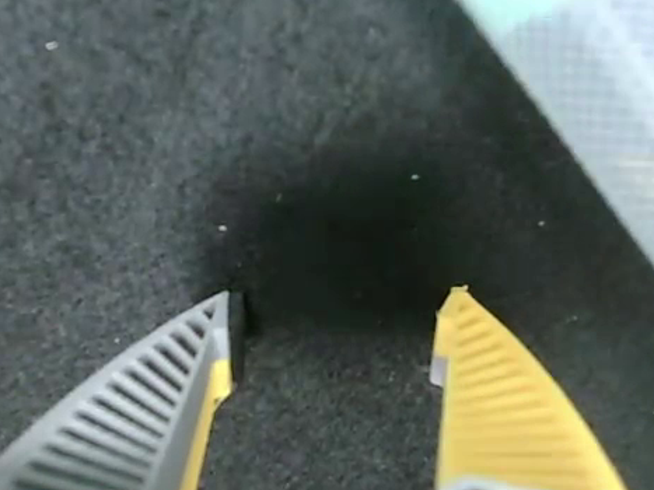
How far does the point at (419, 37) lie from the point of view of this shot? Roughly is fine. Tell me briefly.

Measured from the camera, the point at (419, 37) is 0.09 meters away.

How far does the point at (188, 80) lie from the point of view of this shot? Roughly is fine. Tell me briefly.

Measured from the camera, the point at (188, 80) is 0.09 meters away.

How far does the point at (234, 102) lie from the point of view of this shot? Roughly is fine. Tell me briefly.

Measured from the camera, the point at (234, 102) is 0.09 meters away.

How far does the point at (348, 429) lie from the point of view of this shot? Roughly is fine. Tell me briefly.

Measured from the camera, the point at (348, 429) is 0.13 meters away.

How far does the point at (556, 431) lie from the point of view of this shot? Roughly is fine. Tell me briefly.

Measured from the camera, the point at (556, 431) is 0.09 meters away.

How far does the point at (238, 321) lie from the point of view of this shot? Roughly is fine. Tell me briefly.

Measured from the camera, the point at (238, 321) is 0.11 meters away.

